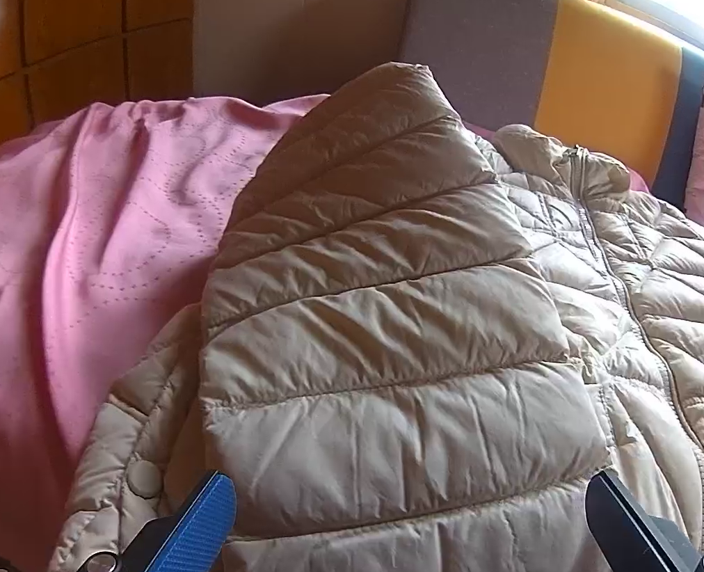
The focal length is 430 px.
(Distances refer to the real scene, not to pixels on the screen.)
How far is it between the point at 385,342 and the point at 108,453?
11.7cm

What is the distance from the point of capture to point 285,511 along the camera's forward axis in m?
0.113

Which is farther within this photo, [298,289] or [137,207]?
[137,207]

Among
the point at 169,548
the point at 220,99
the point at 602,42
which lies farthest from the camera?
the point at 602,42

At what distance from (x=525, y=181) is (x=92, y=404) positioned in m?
0.395

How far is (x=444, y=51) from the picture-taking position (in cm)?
95.1

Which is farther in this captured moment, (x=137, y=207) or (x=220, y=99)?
(x=220, y=99)

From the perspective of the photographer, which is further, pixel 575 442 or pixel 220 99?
pixel 220 99

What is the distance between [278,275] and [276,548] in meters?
0.108

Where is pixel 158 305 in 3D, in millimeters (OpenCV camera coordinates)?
(-123, 9, 254)

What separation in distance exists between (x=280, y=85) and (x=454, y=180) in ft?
4.495

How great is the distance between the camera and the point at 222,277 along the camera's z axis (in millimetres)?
193

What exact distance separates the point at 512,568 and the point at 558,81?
110.9 centimetres

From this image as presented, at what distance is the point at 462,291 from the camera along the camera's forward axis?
154 millimetres

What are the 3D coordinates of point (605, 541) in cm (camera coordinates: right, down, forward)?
(6.0, 6.0, 7.7)

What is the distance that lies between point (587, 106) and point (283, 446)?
1114 millimetres

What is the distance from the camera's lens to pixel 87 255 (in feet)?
0.994

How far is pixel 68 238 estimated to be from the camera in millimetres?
317

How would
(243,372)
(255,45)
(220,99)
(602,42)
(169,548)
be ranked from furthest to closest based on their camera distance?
(255,45) > (602,42) > (220,99) > (243,372) > (169,548)

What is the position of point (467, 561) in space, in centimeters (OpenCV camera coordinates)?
(3.1, 7.7, 10.0)

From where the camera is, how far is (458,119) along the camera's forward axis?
21.0 cm

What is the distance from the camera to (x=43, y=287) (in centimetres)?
23.7

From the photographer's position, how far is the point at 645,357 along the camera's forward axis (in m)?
0.192
